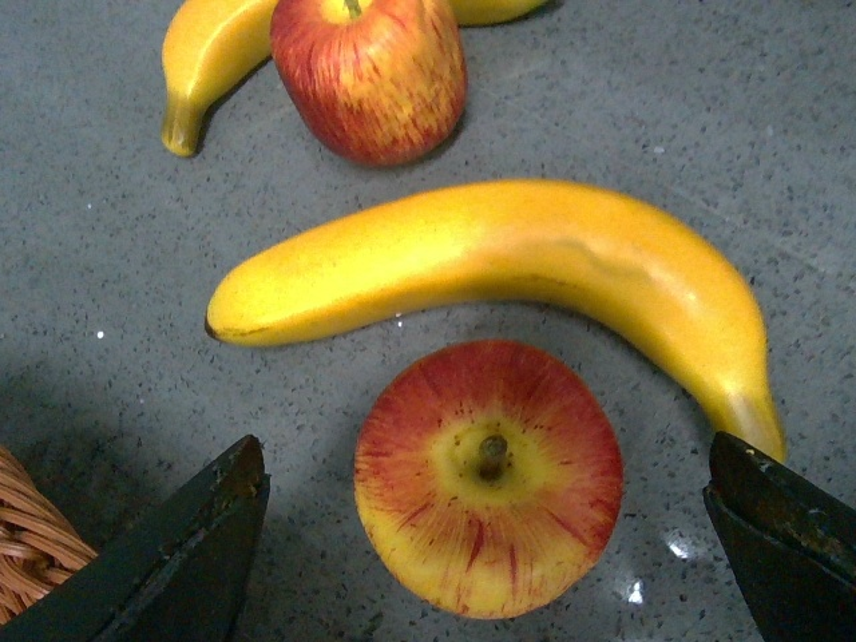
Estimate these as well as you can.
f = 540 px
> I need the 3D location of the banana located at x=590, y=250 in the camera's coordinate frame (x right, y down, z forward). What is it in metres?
0.048, -0.023, 0.157
